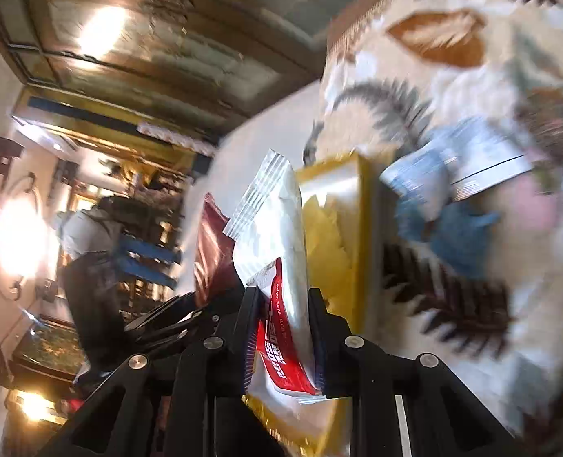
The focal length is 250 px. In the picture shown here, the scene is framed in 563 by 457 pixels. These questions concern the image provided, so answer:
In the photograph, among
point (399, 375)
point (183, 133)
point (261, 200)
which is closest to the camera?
point (399, 375)

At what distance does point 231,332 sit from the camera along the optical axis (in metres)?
0.08

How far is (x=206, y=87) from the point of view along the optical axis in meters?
1.51

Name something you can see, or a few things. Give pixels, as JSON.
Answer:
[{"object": "white-and-red packet", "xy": [278, 251]}]

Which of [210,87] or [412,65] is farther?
[210,87]

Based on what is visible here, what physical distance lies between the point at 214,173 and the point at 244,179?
796 millimetres

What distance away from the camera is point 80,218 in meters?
2.08

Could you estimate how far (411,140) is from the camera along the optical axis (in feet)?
0.71

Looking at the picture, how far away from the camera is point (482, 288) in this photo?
0.458 feet

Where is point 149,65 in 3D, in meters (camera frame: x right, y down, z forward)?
(-0.883, -1.099, 1.250)

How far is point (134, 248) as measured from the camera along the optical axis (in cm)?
255.8

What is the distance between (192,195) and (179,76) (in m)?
1.65

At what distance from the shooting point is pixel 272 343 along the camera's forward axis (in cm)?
10.3

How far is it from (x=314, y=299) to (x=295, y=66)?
1.39 meters

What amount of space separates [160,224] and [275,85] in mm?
2459

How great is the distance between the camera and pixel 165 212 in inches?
121.76

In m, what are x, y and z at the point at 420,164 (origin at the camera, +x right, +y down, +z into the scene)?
(0.113, -0.052, 0.177)

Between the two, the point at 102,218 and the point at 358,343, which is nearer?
the point at 358,343
